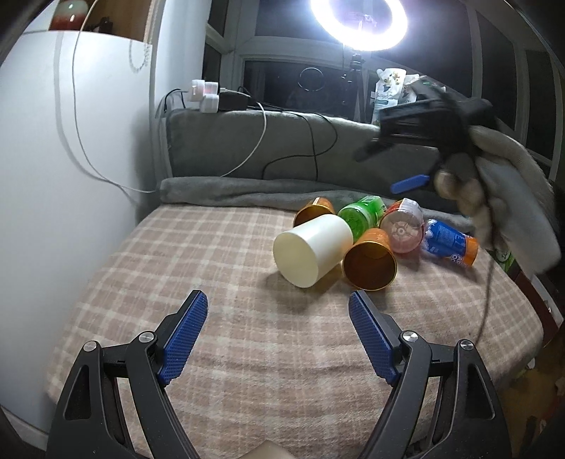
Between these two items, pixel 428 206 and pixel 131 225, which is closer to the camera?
pixel 131 225

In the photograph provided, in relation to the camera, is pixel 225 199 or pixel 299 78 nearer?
pixel 225 199

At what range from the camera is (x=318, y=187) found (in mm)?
455

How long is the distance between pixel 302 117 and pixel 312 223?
10.28 inches

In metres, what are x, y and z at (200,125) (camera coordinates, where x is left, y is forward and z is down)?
(0.171, 0.410, -0.240)

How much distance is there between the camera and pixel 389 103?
19.74 inches

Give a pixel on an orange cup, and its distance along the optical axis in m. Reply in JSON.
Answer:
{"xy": [370, 260], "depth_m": 0.296}

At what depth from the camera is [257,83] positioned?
1001 millimetres

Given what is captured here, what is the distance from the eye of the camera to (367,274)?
0.286m

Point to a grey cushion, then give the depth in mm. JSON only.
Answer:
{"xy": [318, 148], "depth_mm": 430}

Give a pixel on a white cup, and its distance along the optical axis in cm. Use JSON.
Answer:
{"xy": [313, 250], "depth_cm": 23.6}

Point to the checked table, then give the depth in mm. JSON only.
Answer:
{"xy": [212, 268], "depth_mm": 287}

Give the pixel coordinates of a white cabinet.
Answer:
(71,177)

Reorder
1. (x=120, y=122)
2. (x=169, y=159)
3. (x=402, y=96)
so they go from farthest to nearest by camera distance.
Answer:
1. (x=402, y=96)
2. (x=169, y=159)
3. (x=120, y=122)

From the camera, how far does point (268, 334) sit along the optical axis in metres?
0.209

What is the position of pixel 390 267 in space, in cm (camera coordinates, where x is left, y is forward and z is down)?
(-14.9, 26.3, 4.3)

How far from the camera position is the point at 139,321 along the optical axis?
0.639 ft

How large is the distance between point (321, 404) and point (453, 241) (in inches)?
14.11

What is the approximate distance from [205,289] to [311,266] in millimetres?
132

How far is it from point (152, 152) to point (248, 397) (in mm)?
537

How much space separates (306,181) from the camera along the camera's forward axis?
18.16 inches

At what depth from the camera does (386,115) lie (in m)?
0.169
